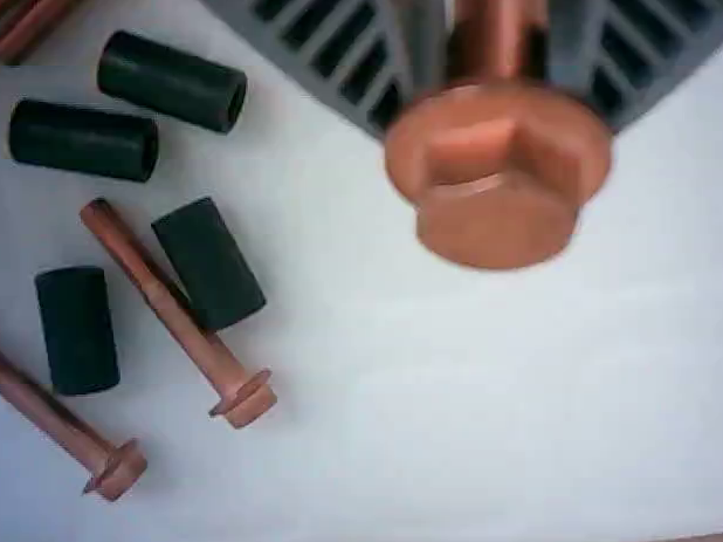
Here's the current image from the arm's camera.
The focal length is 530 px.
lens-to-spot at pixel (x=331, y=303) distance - 25 centimetres
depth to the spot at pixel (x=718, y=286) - 27 centimetres
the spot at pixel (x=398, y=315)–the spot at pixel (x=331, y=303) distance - 3 centimetres
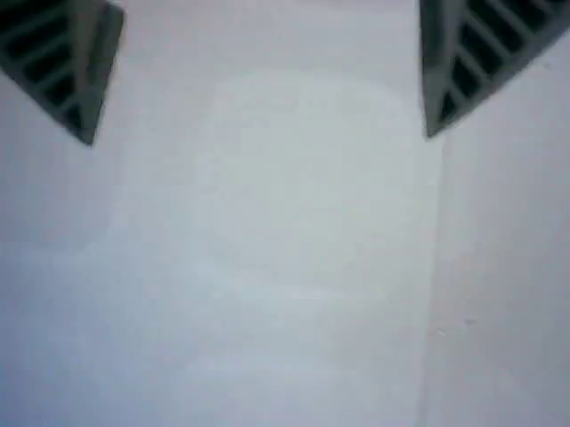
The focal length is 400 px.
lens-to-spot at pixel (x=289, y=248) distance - 21 centimetres
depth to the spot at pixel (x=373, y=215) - 21 centimetres
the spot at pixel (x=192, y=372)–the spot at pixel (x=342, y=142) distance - 14 centimetres
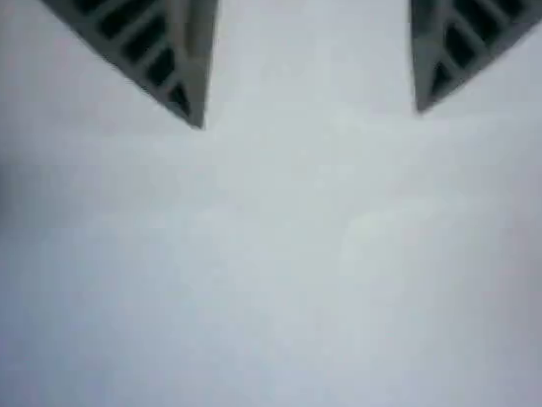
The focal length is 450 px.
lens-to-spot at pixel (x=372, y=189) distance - 21 centimetres
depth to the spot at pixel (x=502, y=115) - 21 centimetres
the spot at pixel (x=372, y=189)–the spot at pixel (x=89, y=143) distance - 13 centimetres
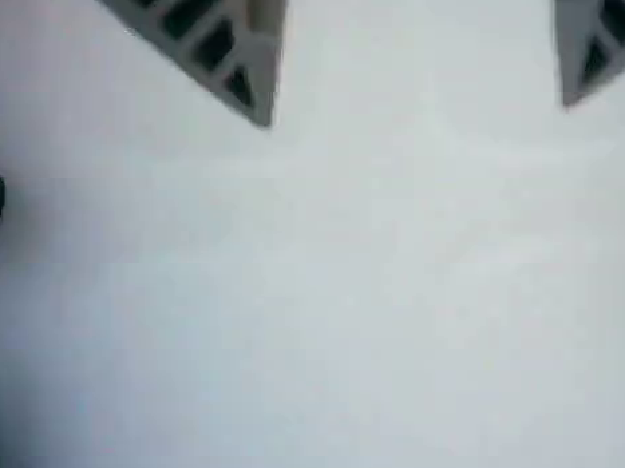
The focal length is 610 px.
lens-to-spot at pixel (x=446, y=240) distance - 23 centimetres
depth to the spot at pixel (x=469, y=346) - 23 centimetres
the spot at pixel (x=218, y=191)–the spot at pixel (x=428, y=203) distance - 8 centimetres
